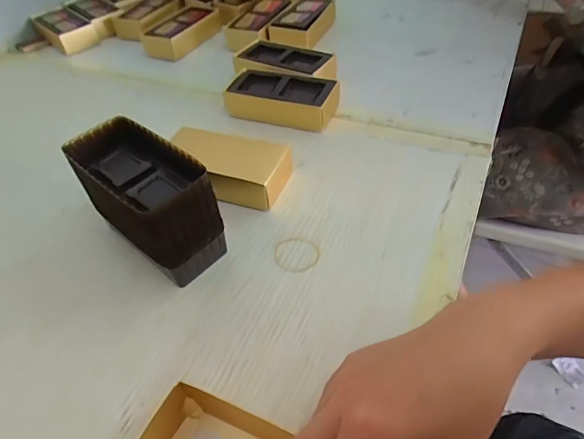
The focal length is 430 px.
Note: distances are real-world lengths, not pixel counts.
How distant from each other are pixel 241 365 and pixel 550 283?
0.20 metres

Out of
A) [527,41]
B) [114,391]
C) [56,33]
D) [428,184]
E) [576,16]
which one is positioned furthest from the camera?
[527,41]

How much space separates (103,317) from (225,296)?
8.9 cm

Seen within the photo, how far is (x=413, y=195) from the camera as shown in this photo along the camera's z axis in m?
0.38

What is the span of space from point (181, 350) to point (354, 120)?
293 mm

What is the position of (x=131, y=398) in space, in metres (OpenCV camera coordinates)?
(-0.101, 0.113, 0.275)

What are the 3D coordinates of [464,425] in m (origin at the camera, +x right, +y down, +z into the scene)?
(0.075, 0.090, 0.189)

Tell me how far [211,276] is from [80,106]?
1.167ft

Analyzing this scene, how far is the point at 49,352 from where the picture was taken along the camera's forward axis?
11.67 inches

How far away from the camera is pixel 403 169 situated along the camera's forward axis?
1.305 ft

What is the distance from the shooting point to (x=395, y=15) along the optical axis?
63.2 centimetres

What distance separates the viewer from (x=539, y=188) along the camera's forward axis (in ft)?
2.18

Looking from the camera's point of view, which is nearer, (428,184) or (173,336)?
(173,336)

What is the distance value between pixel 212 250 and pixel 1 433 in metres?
0.17

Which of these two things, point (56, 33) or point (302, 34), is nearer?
point (302, 34)

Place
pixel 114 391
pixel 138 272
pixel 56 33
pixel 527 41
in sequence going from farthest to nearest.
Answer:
1. pixel 527 41
2. pixel 56 33
3. pixel 138 272
4. pixel 114 391

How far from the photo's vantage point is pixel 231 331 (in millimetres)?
300

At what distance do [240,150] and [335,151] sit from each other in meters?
0.09

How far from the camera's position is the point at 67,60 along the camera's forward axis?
624 millimetres

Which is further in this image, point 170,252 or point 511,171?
point 511,171

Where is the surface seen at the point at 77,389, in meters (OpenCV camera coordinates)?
(-0.138, 0.110, 0.279)

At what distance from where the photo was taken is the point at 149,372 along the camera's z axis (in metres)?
0.29

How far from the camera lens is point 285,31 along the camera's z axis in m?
0.57
